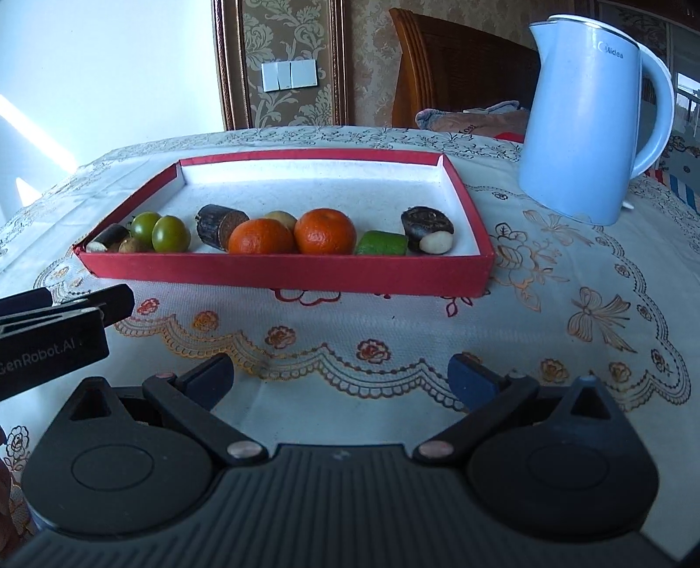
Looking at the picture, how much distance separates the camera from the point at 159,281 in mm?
217

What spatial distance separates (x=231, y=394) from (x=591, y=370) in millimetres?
201

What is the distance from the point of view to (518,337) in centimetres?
16.9

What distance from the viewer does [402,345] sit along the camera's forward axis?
0.560ft

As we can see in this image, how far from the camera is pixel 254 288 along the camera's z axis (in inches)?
8.28

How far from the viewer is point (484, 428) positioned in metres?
0.061

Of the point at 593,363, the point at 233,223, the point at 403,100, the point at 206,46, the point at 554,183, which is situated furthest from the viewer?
the point at 403,100

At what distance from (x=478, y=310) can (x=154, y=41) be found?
0.985 metres

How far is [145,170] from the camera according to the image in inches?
17.66

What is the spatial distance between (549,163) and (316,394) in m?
0.330

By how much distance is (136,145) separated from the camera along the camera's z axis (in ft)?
2.087

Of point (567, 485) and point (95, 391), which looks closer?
point (567, 485)

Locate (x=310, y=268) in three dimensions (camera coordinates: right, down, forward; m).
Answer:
(-0.017, -0.005, 0.191)

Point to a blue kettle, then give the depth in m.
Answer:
(586,118), 0.233 m

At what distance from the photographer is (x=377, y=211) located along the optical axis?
282 millimetres

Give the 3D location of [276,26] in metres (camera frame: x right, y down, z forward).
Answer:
(-0.183, -0.715, 0.716)

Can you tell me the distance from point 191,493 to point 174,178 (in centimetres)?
37.5

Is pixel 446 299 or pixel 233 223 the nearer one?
pixel 446 299
